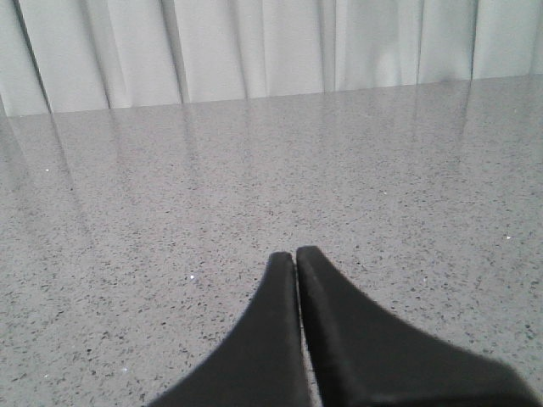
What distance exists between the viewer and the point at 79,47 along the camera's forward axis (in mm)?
683

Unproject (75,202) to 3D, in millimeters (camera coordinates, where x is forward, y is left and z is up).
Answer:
(399, 176, -18)

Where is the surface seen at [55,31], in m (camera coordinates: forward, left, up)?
(0.671, 0.327, 0.241)

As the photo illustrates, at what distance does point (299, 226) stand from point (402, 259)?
82mm

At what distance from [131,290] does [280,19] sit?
53.1 cm

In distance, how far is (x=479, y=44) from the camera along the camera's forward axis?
2.265 feet

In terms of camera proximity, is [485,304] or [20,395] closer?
[20,395]

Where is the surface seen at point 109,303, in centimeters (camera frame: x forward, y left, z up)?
(26.1, 9.4, -7.5)

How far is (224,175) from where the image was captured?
16.89 inches

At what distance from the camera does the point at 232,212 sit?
1.168 ft

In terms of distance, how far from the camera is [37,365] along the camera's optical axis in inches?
8.74

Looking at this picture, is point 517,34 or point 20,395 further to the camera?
point 517,34

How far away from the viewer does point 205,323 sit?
0.783 feet

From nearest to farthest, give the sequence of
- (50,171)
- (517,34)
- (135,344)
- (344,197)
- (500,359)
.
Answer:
(500,359) < (135,344) < (344,197) < (50,171) < (517,34)

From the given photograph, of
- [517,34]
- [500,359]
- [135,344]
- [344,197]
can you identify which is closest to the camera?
[500,359]

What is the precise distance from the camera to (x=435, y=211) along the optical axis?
1.076 ft

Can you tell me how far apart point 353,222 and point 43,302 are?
0.221 metres

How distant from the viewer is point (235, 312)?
0.802 feet

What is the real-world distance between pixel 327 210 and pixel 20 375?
232mm

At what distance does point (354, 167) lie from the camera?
42.1 centimetres

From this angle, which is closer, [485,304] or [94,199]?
[485,304]

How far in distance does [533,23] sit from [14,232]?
775mm

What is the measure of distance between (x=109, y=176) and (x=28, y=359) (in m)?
0.248
